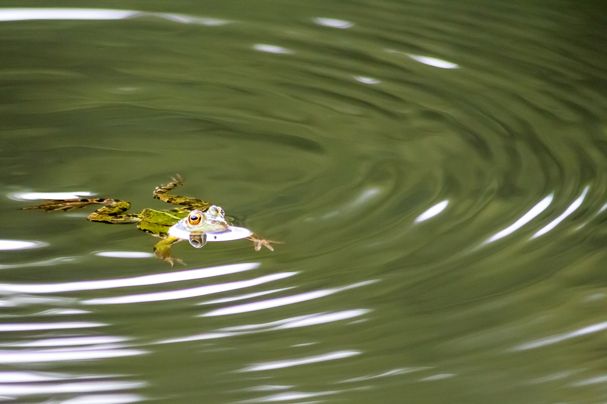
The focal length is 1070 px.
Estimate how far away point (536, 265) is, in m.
0.304
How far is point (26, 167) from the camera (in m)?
0.385
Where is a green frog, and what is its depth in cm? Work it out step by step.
Position in the image: (161, 220)
Endpoints: (21, 208), (278, 242)
Span in pixels = sqrt((278 - 21)^2 + (242 - 208)^2) = 259 px
Actual span ≈ 8.0 cm
Depth = focal length * actual span / span in pixels = 1070 * 8.0 / 259 = 33.1 cm
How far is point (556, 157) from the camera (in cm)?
36.6
